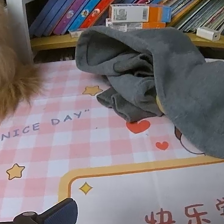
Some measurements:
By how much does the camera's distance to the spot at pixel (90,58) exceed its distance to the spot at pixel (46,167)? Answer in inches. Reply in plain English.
By about 6.2 inches.
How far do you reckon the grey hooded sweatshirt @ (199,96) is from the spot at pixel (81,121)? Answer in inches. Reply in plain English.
6.7 inches
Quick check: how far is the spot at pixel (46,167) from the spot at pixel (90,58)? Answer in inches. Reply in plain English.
~9.1 inches
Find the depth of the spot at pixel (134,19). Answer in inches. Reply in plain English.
20.0 inches or so.
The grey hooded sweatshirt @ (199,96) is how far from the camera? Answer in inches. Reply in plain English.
Somewhere near 11.0 inches.
